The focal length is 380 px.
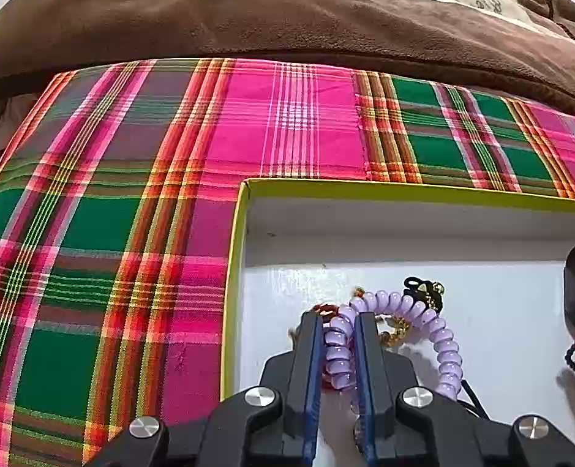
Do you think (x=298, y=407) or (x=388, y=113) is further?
(x=388, y=113)

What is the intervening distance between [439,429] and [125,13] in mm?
637

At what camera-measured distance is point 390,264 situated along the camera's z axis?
17.1cm

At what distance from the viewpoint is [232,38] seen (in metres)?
0.511

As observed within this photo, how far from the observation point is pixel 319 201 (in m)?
0.163

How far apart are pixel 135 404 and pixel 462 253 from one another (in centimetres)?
16.5

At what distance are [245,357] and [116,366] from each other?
2.11 inches

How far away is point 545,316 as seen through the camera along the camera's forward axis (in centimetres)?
15.5

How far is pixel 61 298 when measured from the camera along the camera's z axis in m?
0.149

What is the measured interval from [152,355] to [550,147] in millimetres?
319

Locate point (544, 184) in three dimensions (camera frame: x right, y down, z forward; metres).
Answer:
(0.181, -0.035, 0.222)

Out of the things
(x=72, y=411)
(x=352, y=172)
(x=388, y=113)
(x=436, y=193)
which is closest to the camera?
(x=72, y=411)

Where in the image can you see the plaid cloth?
(88,239)

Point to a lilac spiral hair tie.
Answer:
(431,330)

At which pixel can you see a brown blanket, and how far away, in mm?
(283, 5), 534 mm

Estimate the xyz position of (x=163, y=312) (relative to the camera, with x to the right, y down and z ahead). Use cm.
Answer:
(-5.3, 3.3, 15.1)

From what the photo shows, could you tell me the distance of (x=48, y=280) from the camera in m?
0.153

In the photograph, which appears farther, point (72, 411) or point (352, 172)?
point (352, 172)

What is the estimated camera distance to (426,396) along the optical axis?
7.3 cm

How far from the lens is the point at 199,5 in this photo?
0.503m
